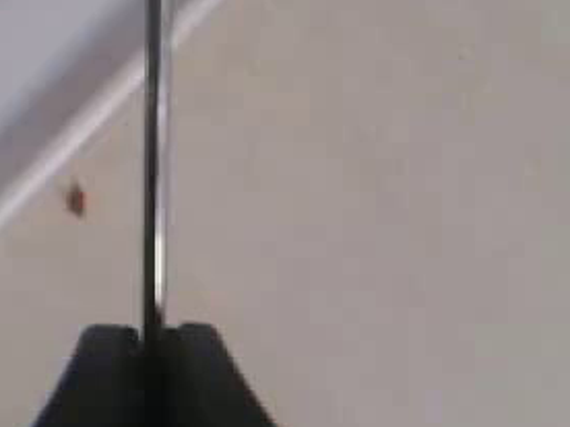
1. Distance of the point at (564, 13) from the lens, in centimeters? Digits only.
34.5
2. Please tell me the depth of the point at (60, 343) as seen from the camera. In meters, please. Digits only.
0.319
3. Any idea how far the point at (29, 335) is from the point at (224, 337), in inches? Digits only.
2.4
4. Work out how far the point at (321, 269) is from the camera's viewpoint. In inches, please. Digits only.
13.1
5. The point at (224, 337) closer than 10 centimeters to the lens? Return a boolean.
False
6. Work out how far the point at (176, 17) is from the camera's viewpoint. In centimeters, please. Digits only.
31.3
